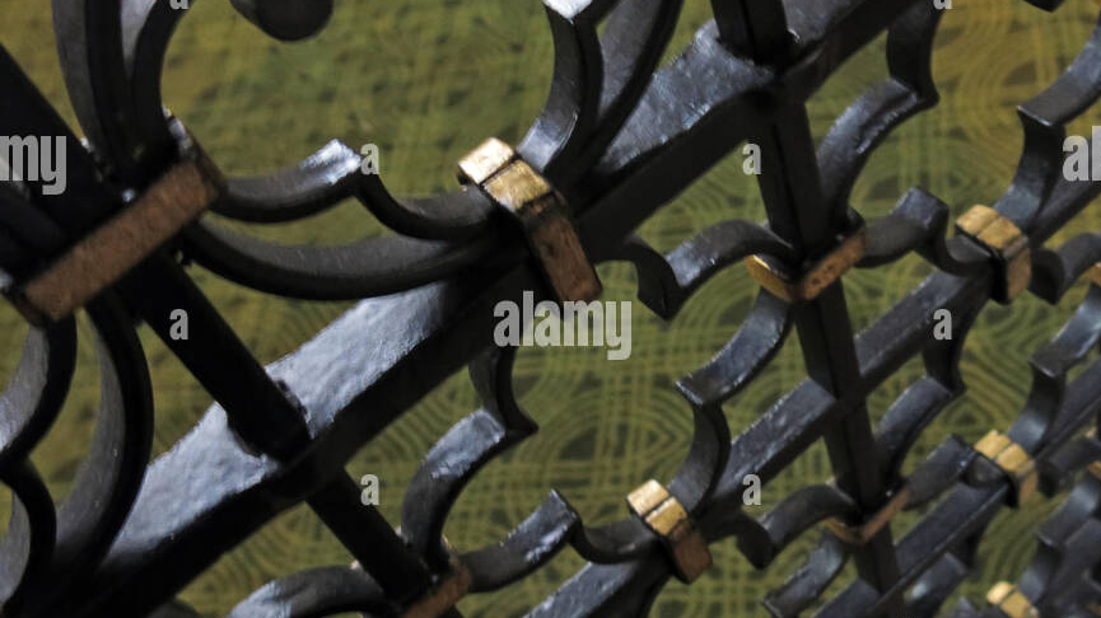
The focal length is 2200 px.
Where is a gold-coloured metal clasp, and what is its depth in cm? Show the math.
Location: (121, 240)
Edge pixels: (23, 315), (217, 167)
Size in pixels = √((217 − 23)² + (315 − 167)²) = 244 px
Physical size ≈ 5.2 cm
Depth = focal length × physical size / size in pixels = 2200 × 5.2 / 244 = 46.9 cm
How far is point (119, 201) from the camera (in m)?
0.468
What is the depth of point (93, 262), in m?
0.467
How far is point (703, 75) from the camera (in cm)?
57.3
